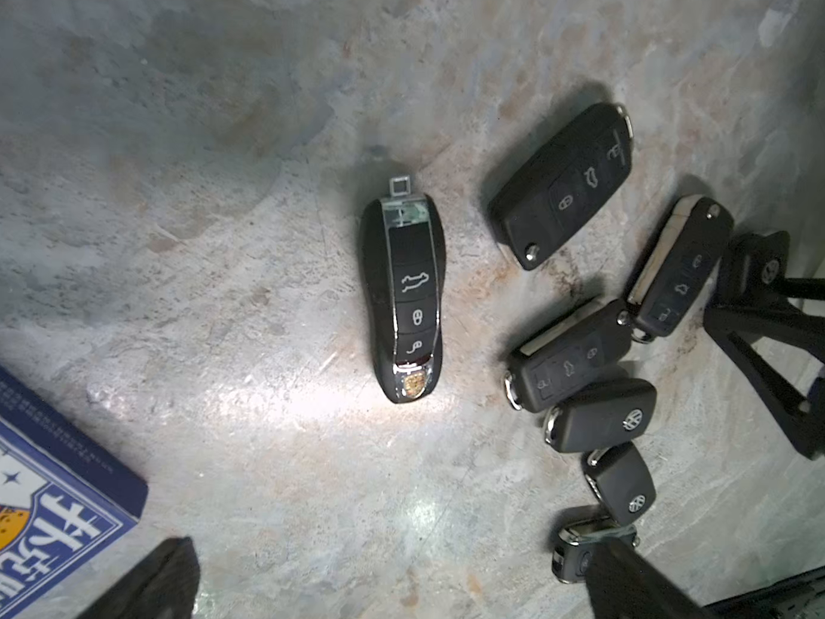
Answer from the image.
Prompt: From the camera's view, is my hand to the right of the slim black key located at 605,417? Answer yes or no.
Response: No

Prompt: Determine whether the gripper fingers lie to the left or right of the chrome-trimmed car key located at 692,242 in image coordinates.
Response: left

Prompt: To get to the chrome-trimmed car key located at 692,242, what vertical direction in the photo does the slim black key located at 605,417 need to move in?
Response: up

